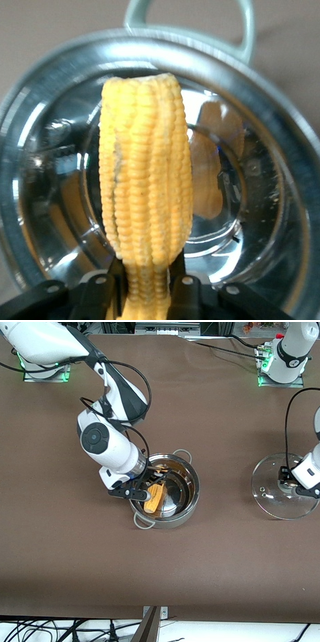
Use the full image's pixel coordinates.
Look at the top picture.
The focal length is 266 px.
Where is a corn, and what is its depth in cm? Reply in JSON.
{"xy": [146, 191], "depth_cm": 12.8}
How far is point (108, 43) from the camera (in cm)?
15.6
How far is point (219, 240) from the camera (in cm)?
23.5
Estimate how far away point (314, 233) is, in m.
0.178
